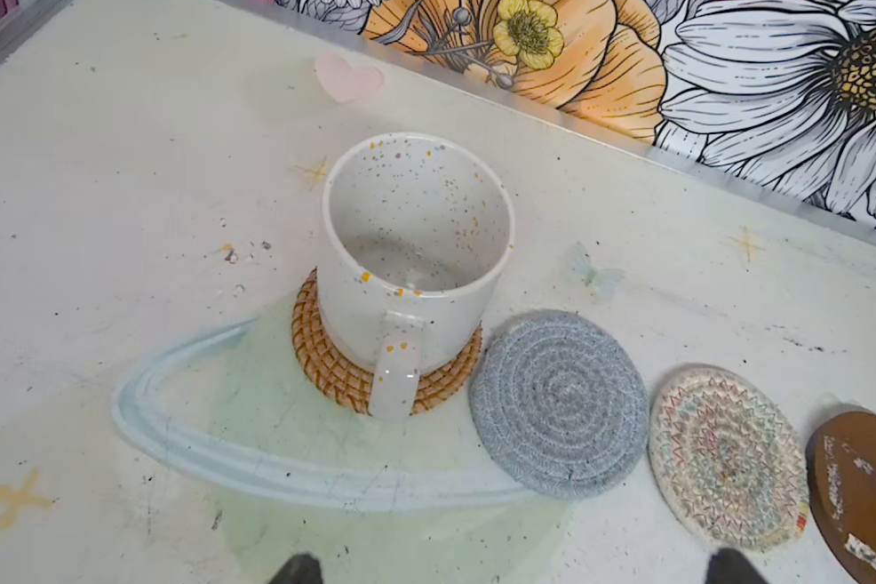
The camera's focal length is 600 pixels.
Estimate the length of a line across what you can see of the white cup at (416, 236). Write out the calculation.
Real size: about 13.0 cm
Edges: (404, 417), (424, 135)
Apparent size = sqrt((424 - 404)^2 + (417 - 135)^2) = 283 px
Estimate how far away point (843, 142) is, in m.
0.51
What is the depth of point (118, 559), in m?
0.25
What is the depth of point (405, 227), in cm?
34.6
